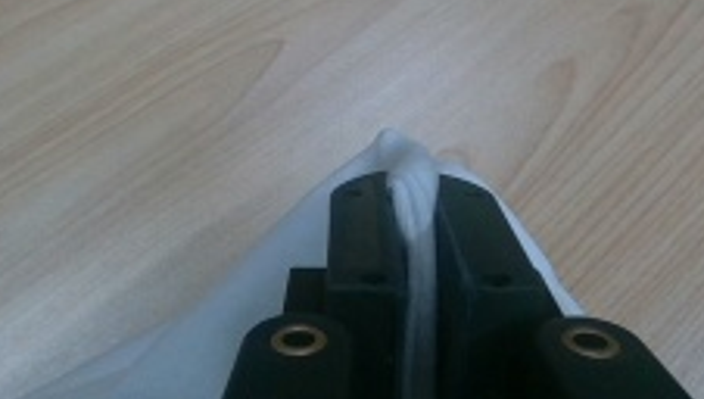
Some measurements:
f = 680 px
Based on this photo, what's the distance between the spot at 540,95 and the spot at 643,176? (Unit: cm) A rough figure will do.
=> 4 cm
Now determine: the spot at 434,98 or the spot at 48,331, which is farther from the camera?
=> The spot at 434,98
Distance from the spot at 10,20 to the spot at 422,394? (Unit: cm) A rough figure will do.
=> 18 cm
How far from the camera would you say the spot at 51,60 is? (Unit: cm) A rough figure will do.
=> 20 cm
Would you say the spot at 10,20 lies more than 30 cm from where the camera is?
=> No
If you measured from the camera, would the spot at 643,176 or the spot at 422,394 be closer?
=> The spot at 422,394
